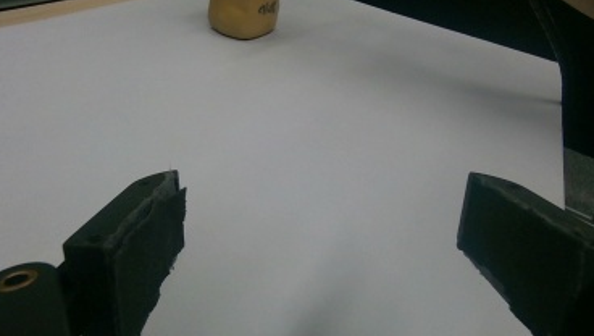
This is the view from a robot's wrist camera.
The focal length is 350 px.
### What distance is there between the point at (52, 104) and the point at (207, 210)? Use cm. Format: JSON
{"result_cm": 15.6}

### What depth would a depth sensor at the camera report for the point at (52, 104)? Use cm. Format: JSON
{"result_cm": 25.5}

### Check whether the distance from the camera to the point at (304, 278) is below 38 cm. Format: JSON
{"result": true}

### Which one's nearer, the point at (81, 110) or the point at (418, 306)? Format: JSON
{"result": "point at (418, 306)"}

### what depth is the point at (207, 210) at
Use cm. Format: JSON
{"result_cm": 20.6}

